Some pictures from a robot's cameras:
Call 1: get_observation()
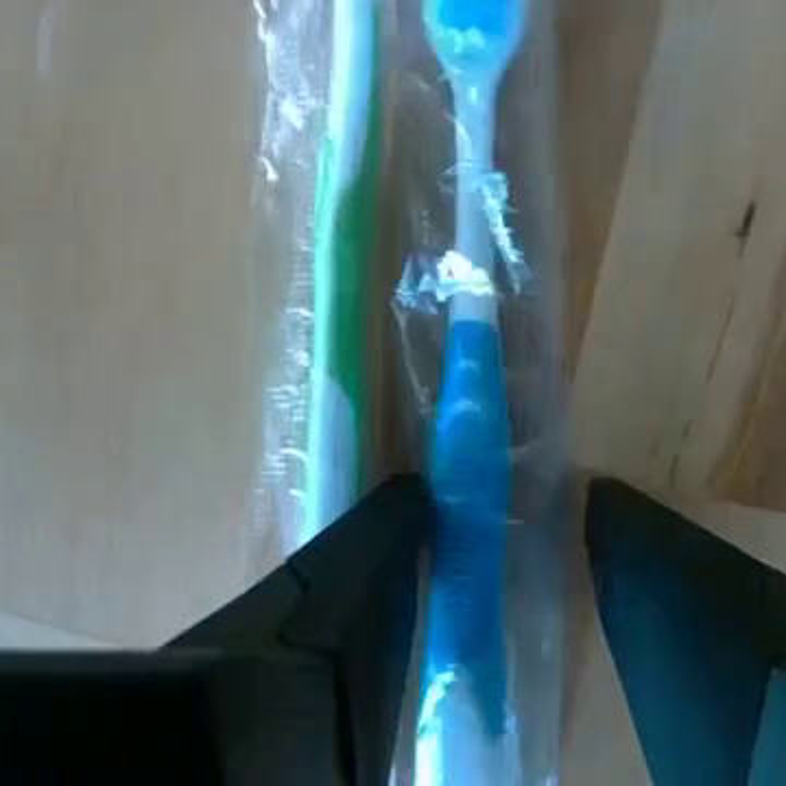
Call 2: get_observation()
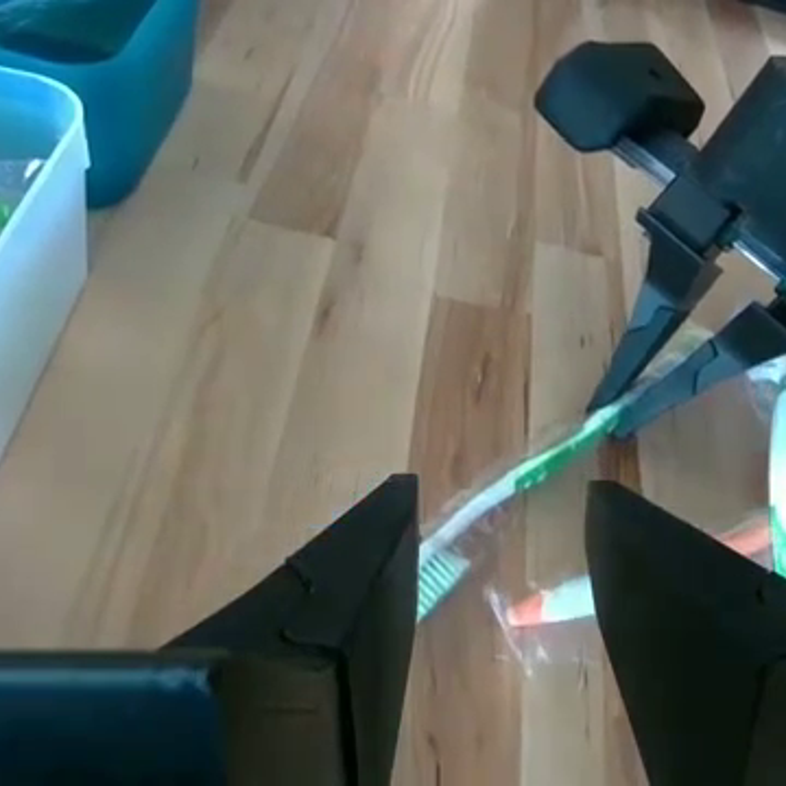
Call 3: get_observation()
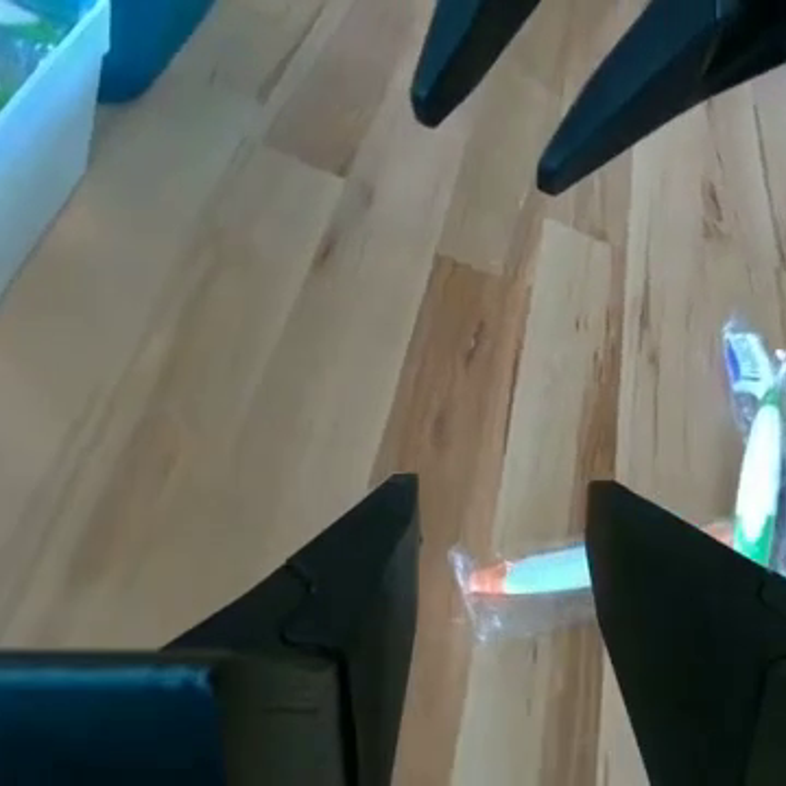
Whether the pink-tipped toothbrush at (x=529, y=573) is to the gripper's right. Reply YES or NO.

YES.

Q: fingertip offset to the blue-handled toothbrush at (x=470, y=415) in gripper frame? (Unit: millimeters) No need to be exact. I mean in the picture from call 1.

Left by 6 millimetres; up by 19 millimetres; back by 5 millimetres.

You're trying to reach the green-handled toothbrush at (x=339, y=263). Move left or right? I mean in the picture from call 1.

Left.

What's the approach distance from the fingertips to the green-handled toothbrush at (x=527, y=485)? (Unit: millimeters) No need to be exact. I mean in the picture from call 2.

136 millimetres.

